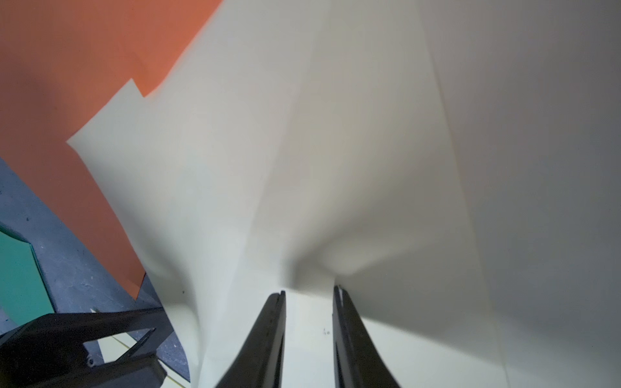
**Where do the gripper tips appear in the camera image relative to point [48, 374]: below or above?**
above

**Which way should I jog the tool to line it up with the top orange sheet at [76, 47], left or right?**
left

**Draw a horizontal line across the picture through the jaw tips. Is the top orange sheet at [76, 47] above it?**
yes

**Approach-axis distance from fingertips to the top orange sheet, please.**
68 millimeters

